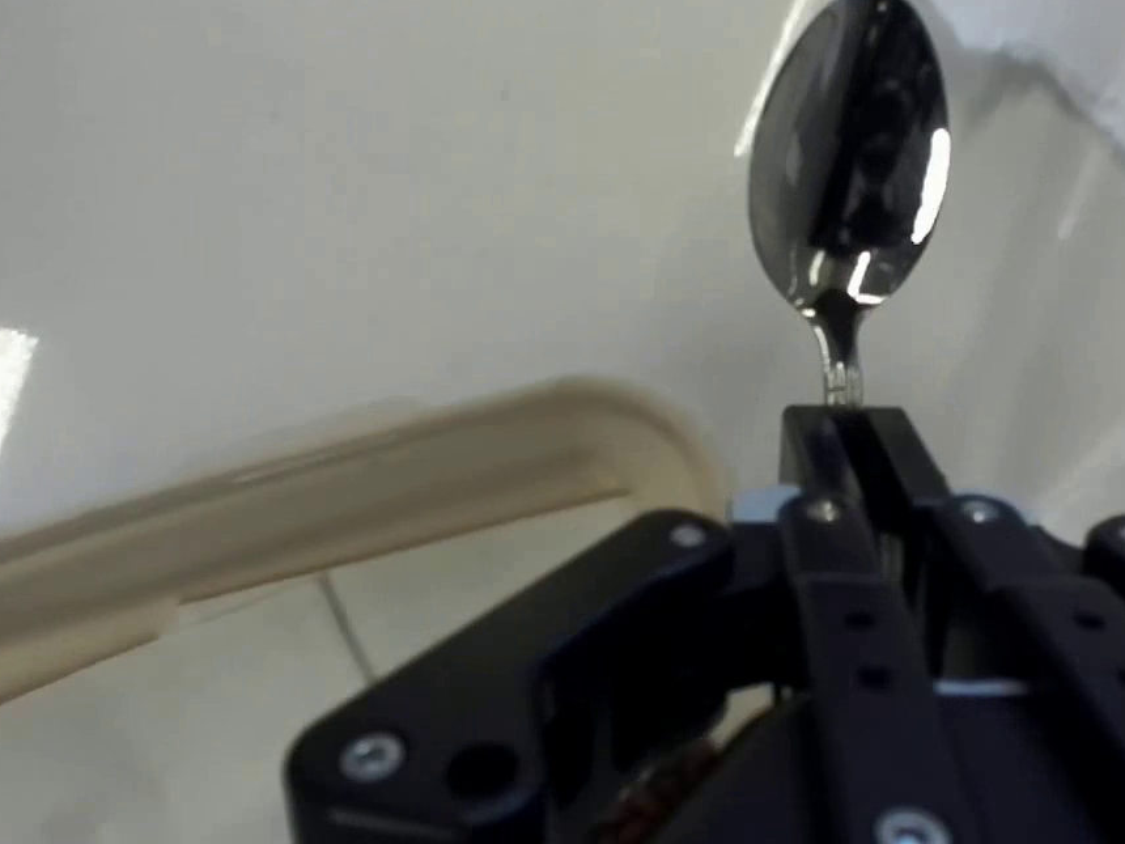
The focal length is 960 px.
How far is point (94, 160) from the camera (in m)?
0.240
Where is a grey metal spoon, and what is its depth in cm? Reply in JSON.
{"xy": [848, 151], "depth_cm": 16.0}
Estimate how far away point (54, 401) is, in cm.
24.4
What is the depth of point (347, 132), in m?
0.243
